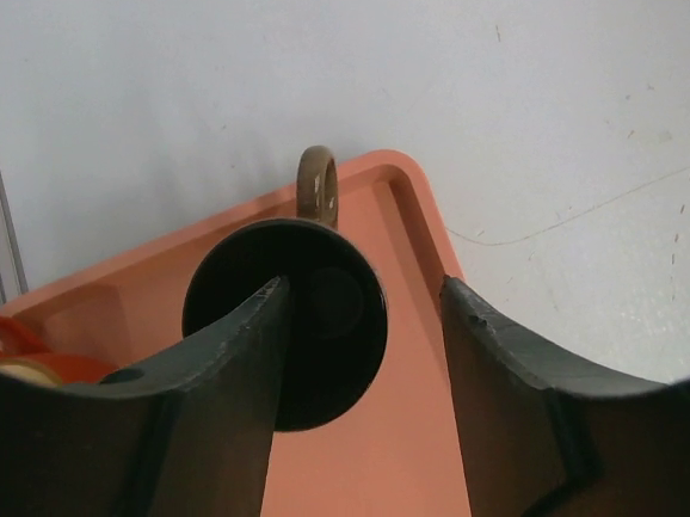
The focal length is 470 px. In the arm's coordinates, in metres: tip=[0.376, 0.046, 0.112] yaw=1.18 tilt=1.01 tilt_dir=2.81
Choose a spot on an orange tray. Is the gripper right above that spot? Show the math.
Orange tray: pixel (384, 460)
Where the gripper would land: (384, 291)
Gap right in the picture: about -0.001 m
Gap up in the picture: about -0.082 m
Picture right, in the arm's axes = (cos(yaw), sin(yaw)) = (cos(1.18), sin(1.18)) = (0.381, 0.925)
Picture up, in the arm's axes = (-sin(yaw), cos(yaw)) = (-0.925, 0.381)
Move = gap right * picture right + gap up * picture up = -0.001 * (0.381, 0.925) + (-0.082) * (-0.925, 0.381) = (0.075, -0.032) m
Target = tip + move = (0.376, 0.046) + (0.075, -0.032) = (0.451, 0.014) m
Length of the move = sqrt(0.075^2 + (-0.032)^2) = 0.082 m
Lined up (within 0.02 m)? 0.082 >= 0.02, so no
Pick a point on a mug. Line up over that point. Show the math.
Mug: pixel (328, 313)
Where the gripper would land: (384, 291)
Gap right in the picture: about -0.026 m
Gap up in the picture: about -0.011 m
Picture right, in the arm's axes = (cos(yaw), sin(yaw)) = (cos(1.18), sin(1.18)) = (0.381, 0.925)
Picture up, in the arm's axes = (-sin(yaw), cos(yaw)) = (-0.925, 0.381)
Move = gap right * picture right + gap up * picture up = -0.026 * (0.381, 0.925) + (-0.011) * (-0.925, 0.381) = (0.000, -0.028) m
Target = tip + move = (0.376, 0.046) + (0.000, -0.028) = (0.376, 0.018) m
Length of the move = sqrt(0.000^2 + (-0.028)^2) = 0.028 m
Already lined up (within 0.02 m)? 0.028 >= 0.02, so no
